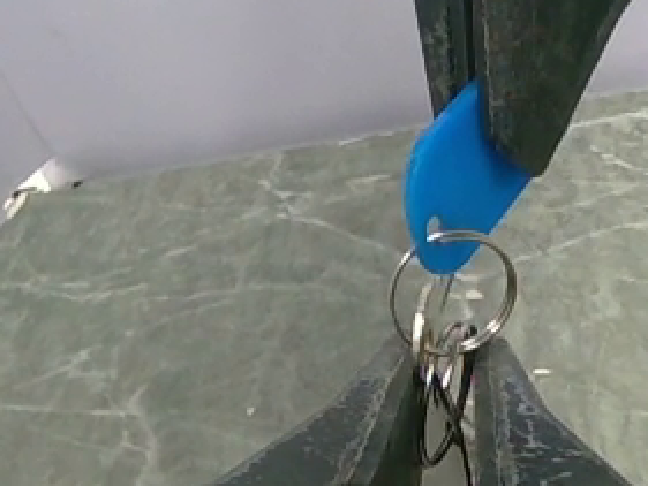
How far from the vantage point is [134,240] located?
0.67 m

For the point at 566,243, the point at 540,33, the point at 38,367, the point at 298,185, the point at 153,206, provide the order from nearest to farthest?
the point at 540,33, the point at 566,243, the point at 38,367, the point at 298,185, the point at 153,206

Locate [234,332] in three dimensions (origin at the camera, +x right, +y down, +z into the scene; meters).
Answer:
(-0.050, 0.052, 0.541)

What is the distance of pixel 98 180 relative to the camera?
76.0 cm

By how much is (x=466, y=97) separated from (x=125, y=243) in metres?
0.57

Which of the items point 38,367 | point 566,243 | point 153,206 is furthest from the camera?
point 153,206

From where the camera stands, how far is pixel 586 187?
0.54m

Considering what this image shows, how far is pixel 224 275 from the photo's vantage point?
59.3 centimetres

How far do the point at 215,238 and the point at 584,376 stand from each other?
11.71 inches

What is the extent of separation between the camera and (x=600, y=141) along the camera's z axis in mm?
572

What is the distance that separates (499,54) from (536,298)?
37.4 cm

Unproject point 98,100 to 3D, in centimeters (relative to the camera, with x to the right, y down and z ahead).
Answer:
(-18.2, -11.7, 78.6)

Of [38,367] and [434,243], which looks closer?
[434,243]

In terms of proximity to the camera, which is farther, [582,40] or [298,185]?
[298,185]

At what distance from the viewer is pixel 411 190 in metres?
0.12

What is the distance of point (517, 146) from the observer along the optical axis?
0.12m

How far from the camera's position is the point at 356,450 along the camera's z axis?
0.10 metres

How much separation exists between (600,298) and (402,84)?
311 mm

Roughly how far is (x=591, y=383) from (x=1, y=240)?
0.49 metres

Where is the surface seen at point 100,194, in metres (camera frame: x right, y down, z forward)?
(-0.169, -0.037, 0.739)

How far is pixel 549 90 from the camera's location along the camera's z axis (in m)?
0.12

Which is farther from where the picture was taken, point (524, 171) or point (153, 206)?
point (153, 206)

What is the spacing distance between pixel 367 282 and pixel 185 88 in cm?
30.0
